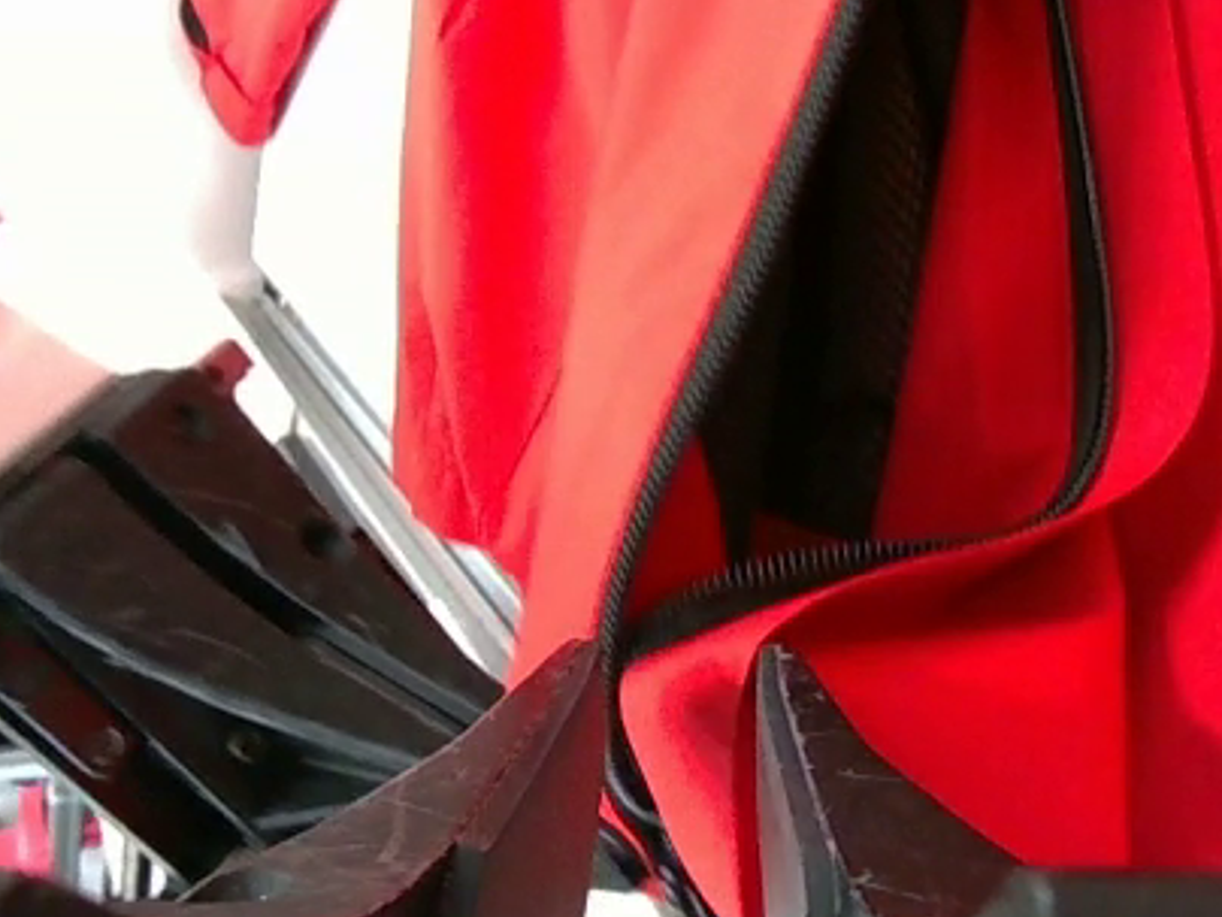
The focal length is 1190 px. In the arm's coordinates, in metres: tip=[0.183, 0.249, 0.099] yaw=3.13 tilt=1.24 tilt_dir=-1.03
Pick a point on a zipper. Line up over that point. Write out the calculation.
Zipper: at (751, 585)
Where the gripper would land: (706, 668)
Offset right in the image ≈ -0.001 m
Offset up in the image ≈ 0.011 m
Image right, in the arm's axes = (cos(yaw), sin(yaw)) = (cos(3.13), sin(3.13)) = (-1.000, 0.012)
Image up, in the arm's axes = (-sin(yaw), cos(yaw)) = (-0.012, -1.000)
Move = offset right · image right + offset up · image up = -0.001 · (-1.000, 0.012) + 0.011 · (-0.012, -1.000) = (0.001, -0.011) m
Target = tip + move = (0.183, 0.249) + (0.001, -0.011) = (0.184, 0.238) m
Distance to move = √(0.001² + (-0.011)²) = 0.011 m
Lined up before the move (within 0.02 m)? 0.011 < 0.02, so yes
